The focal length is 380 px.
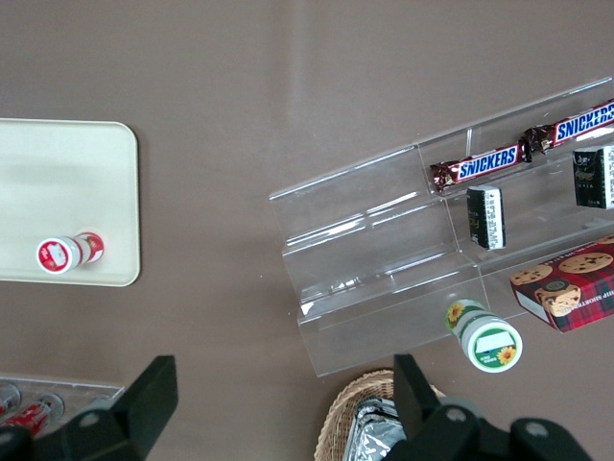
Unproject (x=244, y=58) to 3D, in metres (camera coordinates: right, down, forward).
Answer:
(-0.101, -0.249, 0.561)

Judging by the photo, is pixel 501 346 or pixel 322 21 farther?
pixel 322 21

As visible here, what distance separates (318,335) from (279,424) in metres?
0.21

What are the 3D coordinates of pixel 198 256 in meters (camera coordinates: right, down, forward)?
(-0.184, 0.047, 0.610)

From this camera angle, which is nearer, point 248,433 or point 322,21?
point 322,21

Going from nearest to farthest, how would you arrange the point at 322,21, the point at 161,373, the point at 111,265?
the point at 161,373, the point at 322,21, the point at 111,265

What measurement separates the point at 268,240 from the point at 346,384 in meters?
0.27

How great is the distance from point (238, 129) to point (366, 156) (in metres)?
0.20

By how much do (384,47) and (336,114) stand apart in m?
0.12

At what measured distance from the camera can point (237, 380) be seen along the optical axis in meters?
0.64

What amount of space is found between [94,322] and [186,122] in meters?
0.36

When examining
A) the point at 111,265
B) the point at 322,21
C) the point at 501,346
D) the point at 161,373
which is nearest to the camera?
the point at 161,373

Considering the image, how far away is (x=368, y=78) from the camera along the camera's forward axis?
0.56m

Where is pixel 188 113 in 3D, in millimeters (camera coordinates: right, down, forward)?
(-188, -173, 578)

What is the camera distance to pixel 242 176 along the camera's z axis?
58.7 centimetres

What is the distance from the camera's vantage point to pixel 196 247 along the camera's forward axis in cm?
60.7

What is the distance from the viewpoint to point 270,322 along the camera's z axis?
62.1 cm

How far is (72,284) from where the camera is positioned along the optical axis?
2.060ft

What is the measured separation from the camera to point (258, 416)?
64.5 cm

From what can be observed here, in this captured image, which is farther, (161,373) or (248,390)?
(248,390)

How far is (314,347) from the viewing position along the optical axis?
0.51 meters

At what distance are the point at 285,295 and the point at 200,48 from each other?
0.40m

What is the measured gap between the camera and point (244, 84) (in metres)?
0.57
